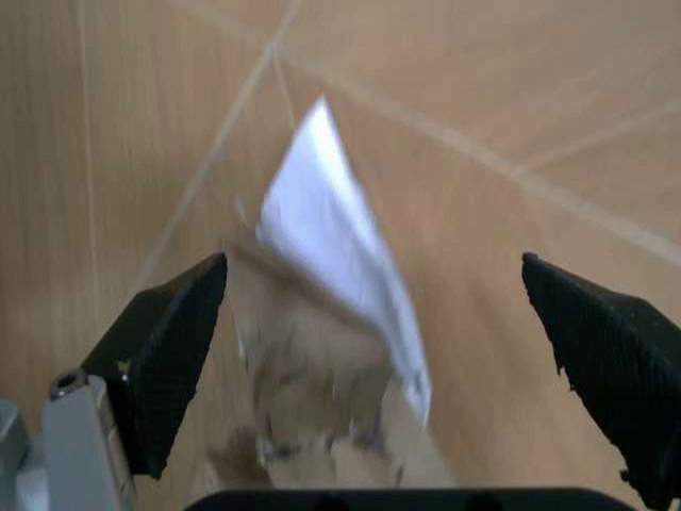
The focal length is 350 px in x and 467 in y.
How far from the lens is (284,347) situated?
0.191 meters

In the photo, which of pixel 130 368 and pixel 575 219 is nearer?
pixel 130 368

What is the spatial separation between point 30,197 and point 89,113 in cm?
6.1

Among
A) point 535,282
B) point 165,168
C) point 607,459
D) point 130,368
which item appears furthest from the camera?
point 165,168

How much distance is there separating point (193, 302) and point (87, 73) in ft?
0.859

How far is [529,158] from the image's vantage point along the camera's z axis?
23.7cm

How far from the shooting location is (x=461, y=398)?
0.645ft

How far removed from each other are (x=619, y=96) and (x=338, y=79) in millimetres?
208

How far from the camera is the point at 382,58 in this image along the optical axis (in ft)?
0.862

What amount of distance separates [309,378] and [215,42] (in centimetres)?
21.5

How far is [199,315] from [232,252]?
0.131 metres

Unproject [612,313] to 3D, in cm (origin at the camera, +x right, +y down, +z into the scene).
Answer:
(6.7, 1.0, 8.3)

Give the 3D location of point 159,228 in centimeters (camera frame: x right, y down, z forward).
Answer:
(-12.1, -1.6, 23.0)

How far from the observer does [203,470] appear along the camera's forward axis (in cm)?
19.3

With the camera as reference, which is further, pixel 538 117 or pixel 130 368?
pixel 538 117

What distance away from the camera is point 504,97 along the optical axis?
0.251 metres

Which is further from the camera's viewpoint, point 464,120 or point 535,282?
point 464,120

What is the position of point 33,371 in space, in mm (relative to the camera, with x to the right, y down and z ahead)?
(-187, 51, 207)

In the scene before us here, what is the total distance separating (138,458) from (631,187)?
297 millimetres

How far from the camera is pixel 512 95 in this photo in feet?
0.825

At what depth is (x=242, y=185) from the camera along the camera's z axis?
23.7 centimetres

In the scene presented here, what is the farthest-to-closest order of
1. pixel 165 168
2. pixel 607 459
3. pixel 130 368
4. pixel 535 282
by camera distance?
pixel 165 168
pixel 607 459
pixel 535 282
pixel 130 368

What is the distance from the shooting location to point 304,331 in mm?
192
